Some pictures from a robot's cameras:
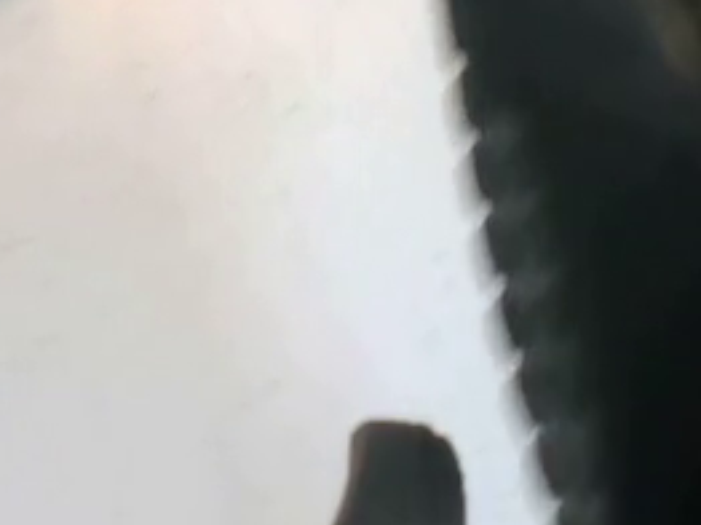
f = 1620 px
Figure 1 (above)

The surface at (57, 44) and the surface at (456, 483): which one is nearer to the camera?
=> Looks like the surface at (456, 483).
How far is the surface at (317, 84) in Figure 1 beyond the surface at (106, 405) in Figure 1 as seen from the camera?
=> By about 12.6 centimeters.
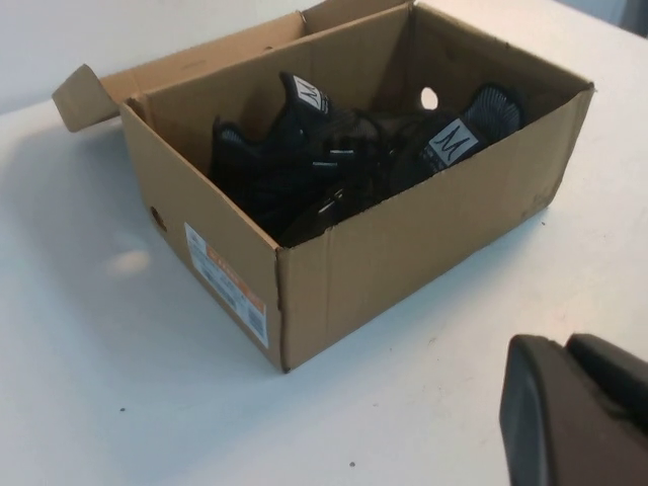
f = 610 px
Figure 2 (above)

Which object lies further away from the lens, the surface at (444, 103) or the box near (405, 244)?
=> Looks like the surface at (444, 103).
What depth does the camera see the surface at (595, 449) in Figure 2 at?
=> About 7.3 centimeters from the camera.
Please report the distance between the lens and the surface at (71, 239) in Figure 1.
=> The surface at (71, 239) in Figure 1 sits about 41.8 centimeters away.
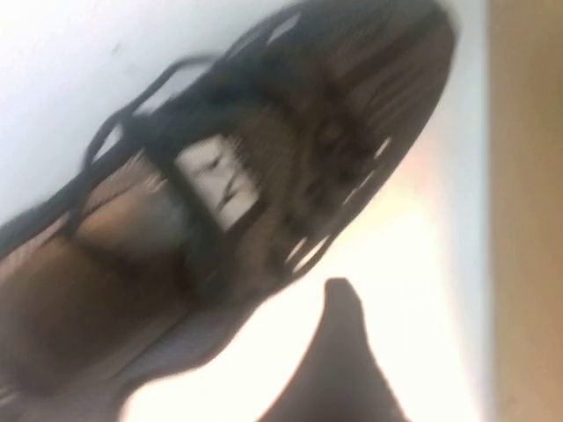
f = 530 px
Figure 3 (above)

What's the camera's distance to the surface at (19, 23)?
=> About 22.7 centimeters from the camera.
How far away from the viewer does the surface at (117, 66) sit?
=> It's roughly 24.0 centimeters from the lens.
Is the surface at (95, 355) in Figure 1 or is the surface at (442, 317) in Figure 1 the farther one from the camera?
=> Looks like the surface at (442, 317) in Figure 1.
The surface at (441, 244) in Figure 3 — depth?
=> About 29.3 centimeters from the camera.
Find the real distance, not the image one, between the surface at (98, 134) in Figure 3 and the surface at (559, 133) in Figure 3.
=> About 21.4 centimeters apart.
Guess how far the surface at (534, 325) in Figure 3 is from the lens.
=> It's 27.7 centimeters away.
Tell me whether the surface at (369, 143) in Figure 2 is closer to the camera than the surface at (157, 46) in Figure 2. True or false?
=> true
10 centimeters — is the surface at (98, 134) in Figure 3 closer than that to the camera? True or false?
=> false
